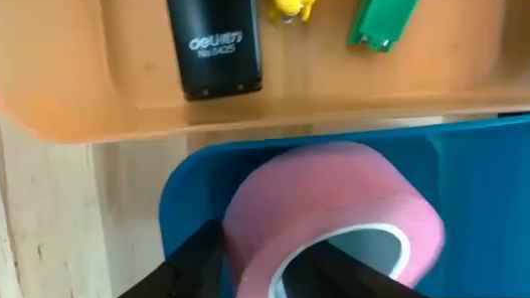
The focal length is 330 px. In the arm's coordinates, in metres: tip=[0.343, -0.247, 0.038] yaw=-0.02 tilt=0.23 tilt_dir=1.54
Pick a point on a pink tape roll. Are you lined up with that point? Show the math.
Pink tape roll: pixel (337, 215)
Where the gripper would land: (252, 230)
Error right in the image ≈ 0.018 m
Error up in the image ≈ 0.012 m
Image right, in the arm's axes = (cos(yaw), sin(yaw)) = (cos(-0.02), sin(-0.02)) = (1.000, -0.020)
Image up, in the arm's axes = (-sin(yaw), cos(yaw)) = (0.020, 1.000)
Move = error right × image right + error up × image up = 0.018 × (1.000, -0.020) + 0.012 × (0.020, 1.000) = (0.018, 0.012) m
Goal = tip + move = (0.343, -0.247) + (0.018, 0.012) = (0.361, -0.235) m
Length of the move = √(0.018² + 0.012²) = 0.022 m
Lined up (within 0.02 m)? 0.022 ≥ 0.02, so no
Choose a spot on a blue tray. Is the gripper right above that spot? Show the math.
Blue tray: pixel (478, 185)
Where the gripper would land: (252, 230)
Error right in the image ≈ 0.102 m
Error up in the image ≈ 0.009 m
Image right, in the arm's axes = (cos(yaw), sin(yaw)) = (cos(-0.02), sin(-0.02)) = (1.000, -0.020)
Image up, in the arm's axes = (-sin(yaw), cos(yaw)) = (0.020, 1.000)
Move = error right × image right + error up × image up = 0.102 × (1.000, -0.020) + 0.009 × (0.020, 1.000) = (0.102, 0.007) m
Goal = tip + move = (0.343, -0.247) + (0.102, 0.007) = (0.445, -0.240) m
Length of the move = √(0.102² + 0.007²) = 0.102 m
Lined up (within 0.02 m)? 0.102 ≥ 0.02, so no
